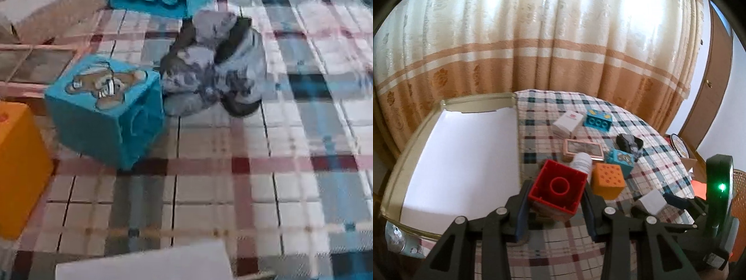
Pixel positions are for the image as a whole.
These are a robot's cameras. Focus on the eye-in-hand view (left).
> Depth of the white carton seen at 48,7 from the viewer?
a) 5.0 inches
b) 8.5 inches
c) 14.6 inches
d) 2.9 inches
b
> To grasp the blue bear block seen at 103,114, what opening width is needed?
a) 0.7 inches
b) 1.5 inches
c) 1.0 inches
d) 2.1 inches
d
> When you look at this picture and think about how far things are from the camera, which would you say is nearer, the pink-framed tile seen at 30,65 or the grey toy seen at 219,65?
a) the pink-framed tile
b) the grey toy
b
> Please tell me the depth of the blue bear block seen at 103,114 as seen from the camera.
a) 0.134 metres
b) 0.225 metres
a
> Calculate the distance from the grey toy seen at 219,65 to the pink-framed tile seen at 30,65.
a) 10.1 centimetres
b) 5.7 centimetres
a
